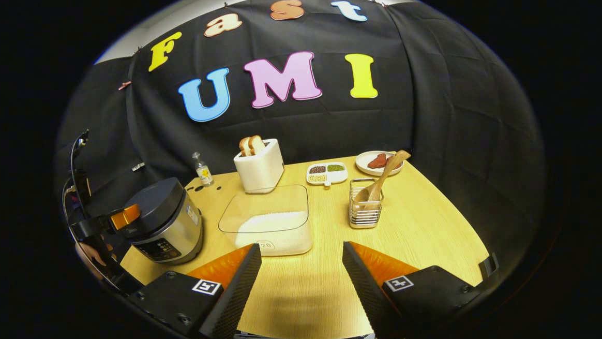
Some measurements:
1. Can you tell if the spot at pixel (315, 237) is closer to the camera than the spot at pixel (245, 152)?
Yep
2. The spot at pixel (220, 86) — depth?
72.0 cm
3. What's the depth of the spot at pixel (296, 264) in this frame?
31.1 cm
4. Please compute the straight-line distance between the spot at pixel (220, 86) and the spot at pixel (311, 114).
54.3 cm
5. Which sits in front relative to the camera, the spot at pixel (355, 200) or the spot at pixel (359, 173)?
The spot at pixel (355, 200)
